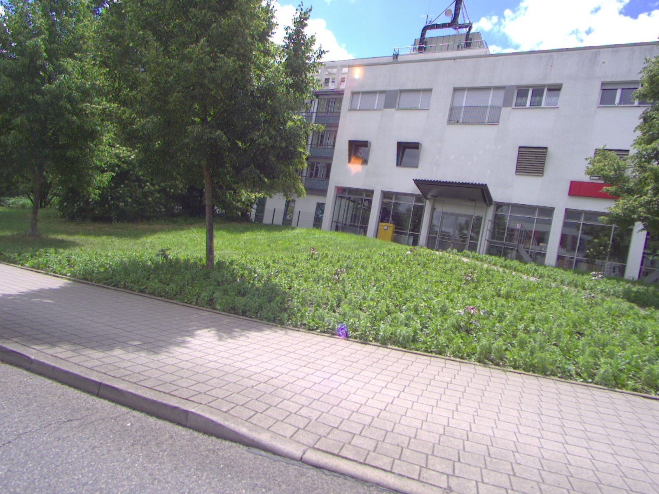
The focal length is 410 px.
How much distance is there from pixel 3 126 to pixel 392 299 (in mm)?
12808

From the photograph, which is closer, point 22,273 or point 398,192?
point 22,273

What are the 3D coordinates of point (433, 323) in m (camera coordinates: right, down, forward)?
(1.95, 1.38, 7.57)

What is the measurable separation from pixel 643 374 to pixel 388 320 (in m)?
3.92

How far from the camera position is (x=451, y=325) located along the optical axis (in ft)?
22.9

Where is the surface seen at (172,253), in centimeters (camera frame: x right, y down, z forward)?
(-514, 22, 1337)

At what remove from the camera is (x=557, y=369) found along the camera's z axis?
5.73 meters

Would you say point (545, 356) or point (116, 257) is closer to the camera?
point (545, 356)

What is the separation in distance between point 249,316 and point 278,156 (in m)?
4.26

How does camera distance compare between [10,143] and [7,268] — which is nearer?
[7,268]

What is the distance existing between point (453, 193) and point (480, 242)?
11.5ft

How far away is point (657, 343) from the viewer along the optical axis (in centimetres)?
700

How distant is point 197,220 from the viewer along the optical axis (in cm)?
2242

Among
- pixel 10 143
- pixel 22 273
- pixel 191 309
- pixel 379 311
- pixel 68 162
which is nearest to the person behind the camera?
pixel 191 309

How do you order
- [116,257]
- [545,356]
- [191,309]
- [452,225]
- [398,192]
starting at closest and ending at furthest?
1. [545,356]
2. [191,309]
3. [116,257]
4. [398,192]
5. [452,225]

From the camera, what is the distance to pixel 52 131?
587 inches

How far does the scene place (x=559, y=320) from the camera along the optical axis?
818 cm

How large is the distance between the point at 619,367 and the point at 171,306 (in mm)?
7206

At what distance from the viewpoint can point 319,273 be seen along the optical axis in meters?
10.4

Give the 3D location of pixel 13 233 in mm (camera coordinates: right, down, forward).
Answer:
(-12118, -496, 15712)

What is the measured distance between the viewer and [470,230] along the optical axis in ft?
82.6

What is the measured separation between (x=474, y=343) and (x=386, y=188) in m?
22.1

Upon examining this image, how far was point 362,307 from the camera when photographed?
8.18 metres
